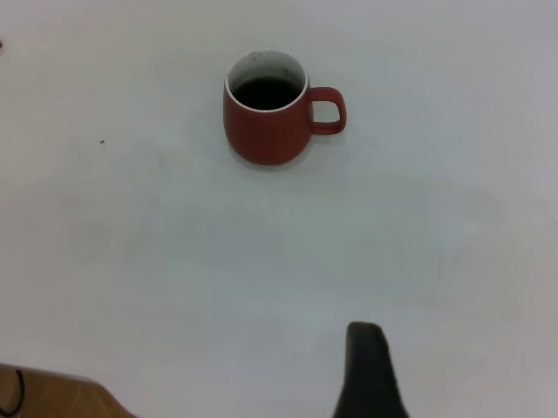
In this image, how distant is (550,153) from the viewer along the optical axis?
1.919 ft

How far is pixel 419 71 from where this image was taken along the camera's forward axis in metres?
0.642

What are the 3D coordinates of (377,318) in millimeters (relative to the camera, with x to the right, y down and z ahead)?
(96, 98, 495)

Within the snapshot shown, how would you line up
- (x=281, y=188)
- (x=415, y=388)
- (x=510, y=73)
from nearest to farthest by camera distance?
(x=415, y=388) < (x=281, y=188) < (x=510, y=73)

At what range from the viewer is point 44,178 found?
56.8 cm

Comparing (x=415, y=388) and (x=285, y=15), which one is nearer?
(x=415, y=388)

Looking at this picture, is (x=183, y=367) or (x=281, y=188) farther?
(x=281, y=188)

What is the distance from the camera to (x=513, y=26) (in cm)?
67.9

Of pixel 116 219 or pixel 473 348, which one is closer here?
pixel 473 348

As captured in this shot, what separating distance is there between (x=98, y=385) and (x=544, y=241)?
0.444 m

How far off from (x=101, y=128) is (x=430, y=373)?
42.7 cm

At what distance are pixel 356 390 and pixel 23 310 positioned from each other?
1.564 feet

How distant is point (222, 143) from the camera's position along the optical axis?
59.1 cm

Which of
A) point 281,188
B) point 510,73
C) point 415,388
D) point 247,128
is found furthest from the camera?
point 510,73

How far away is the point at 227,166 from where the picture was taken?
57.6 cm

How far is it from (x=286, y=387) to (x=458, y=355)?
15.6 centimetres

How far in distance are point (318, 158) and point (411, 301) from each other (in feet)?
0.598

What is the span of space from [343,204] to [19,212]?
13.10 inches

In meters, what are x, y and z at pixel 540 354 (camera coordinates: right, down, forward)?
(0.238, 0.127, 0.479)

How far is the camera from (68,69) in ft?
2.108

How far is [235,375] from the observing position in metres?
0.470

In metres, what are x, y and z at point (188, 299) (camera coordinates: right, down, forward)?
(-0.081, 0.082, 0.504)

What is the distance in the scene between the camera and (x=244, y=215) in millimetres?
547
